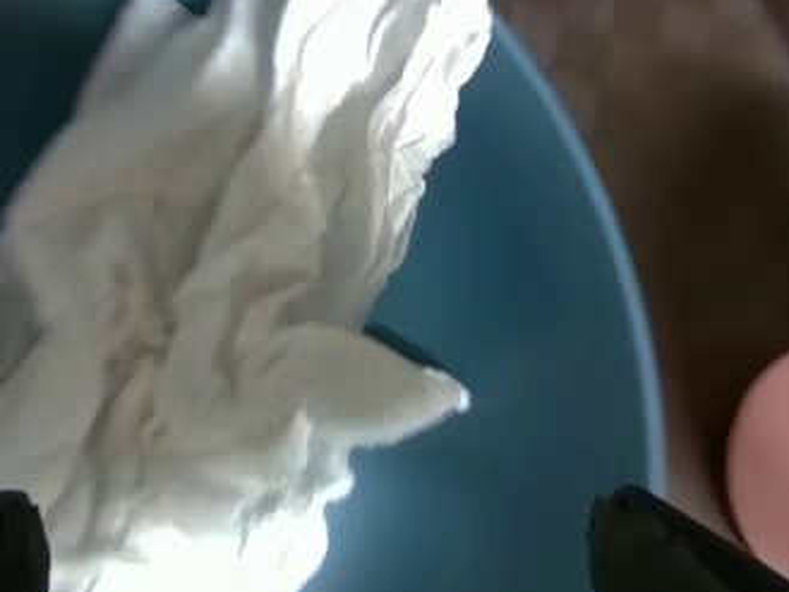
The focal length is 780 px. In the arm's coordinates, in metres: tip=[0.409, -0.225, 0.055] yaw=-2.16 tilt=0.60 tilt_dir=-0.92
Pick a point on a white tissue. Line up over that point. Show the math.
White tissue: pixel (128, 370)
Spot straight below the gripper: (264, 485)
Error right in the picture ≈ -0.022 m
Error up in the picture ≈ 0.018 m
Picture right, in the arm's axes = (cos(yaw), sin(yaw)) = (cos(-2.16), sin(-2.16)) = (-0.556, -0.831)
Picture up, in the arm's axes = (-sin(yaw), cos(yaw)) = (0.831, -0.556)
Move = error right × picture right + error up × picture up = -0.022 × (-0.556, -0.831) + 0.018 × (0.831, -0.556) = (0.027, 0.008) m
New position = tip + move = (0.409, -0.225) + (0.027, 0.008) = (0.436, -0.217) m
Length of the move = √(0.027² + 0.008²) = 0.028 m
Lined up already (within 0.02 m)? 0.028 ≥ 0.02, so no
